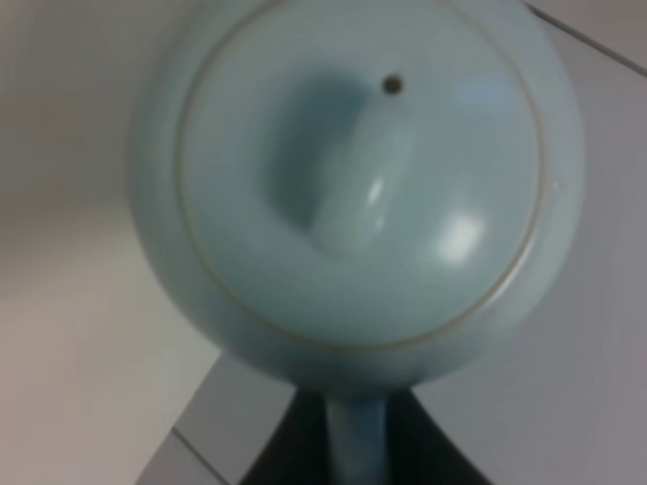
The distance between the camera and the surface at <590, 246> comes out to 40.2 centimetres.
Straight-line distance, the surface at <133, 250> to the surface at <635, 305>: 32.9 centimetres.
The surface at <28, 131> sits 16.2 centimetres from the camera.
Relative to the camera, the surface at <625, 147> sits at a depth of 38.4 centimetres.
As for the surface at <507, 368> and the surface at <133, 250>, the farther away is the surface at <507, 368>.
